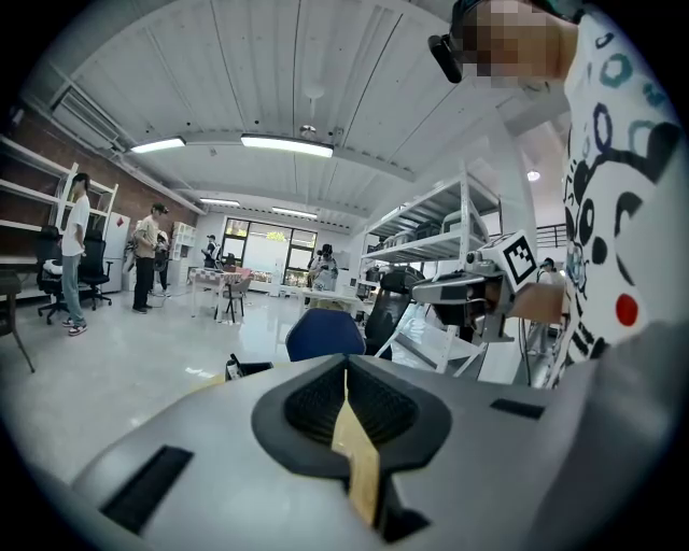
- more distant: the point at x=252, y=149 or the point at x=424, y=295: point at x=252, y=149
- closer one (the point at x=258, y=239, the point at x=318, y=151): point at x=318, y=151
- range offset the point at x=318, y=213 behind the point at x=398, y=131 (centimeters): 289
- Distance (the point at x=424, y=295, the point at x=318, y=213) (centimeters): 474
- point-to-point distance the point at x=318, y=151–the point at x=252, y=149 (centimeters): 143
- lens-to-point at x=314, y=210 distance (centimeters): 442
- Euclidean the point at x=398, y=131–the point at x=314, y=210 (centimeters): 319
